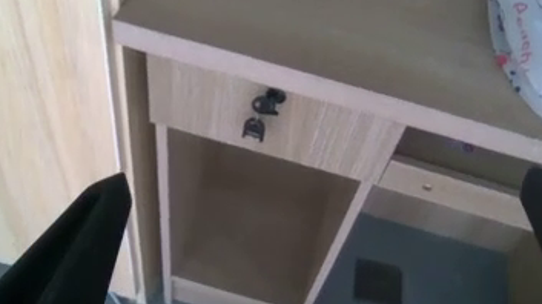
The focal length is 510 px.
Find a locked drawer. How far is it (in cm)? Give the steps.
Position in the image: (209, 105)
Edges: (149, 87), (390, 155)
Span in the image = sqrt((390 - 149)^2 + (155 - 87)^2) = 250 px
True span: about 28.7 cm
Distance from the camera = focal length * true span / span in the image = 510 * 28.7 / 250 = 58.5 cm
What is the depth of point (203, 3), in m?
0.538
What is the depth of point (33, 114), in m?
0.632
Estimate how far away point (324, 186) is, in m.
1.182
